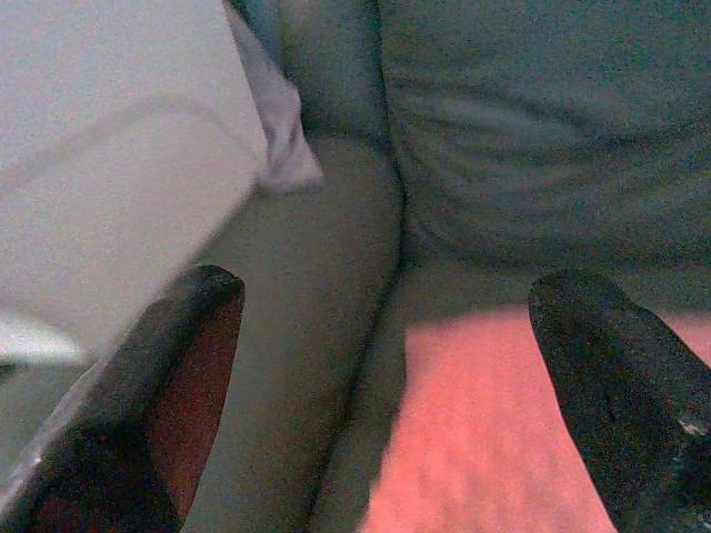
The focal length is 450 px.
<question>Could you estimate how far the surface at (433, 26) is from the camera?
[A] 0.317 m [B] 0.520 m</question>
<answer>[B] 0.520 m</answer>
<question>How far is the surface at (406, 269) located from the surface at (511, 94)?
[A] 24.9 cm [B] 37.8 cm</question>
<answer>[A] 24.9 cm</answer>
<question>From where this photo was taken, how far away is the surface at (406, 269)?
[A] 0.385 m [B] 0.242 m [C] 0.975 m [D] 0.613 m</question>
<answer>[D] 0.613 m</answer>
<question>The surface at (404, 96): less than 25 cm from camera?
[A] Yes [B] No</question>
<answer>[B] No</answer>
